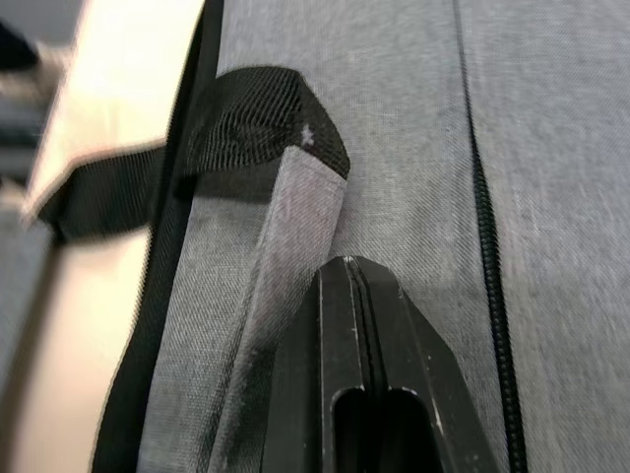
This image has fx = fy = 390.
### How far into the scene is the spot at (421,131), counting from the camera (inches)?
4.2 inches or so.

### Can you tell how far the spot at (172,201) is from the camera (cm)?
Roughly 11.2 centimeters from the viewpoint.

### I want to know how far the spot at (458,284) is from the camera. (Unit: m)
The depth is 0.090 meters.

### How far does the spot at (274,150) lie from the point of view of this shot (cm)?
It's about 9.9 centimeters away.

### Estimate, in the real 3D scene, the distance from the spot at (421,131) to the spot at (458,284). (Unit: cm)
About 4.5 centimeters, straight-line.

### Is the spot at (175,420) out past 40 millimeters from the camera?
Yes

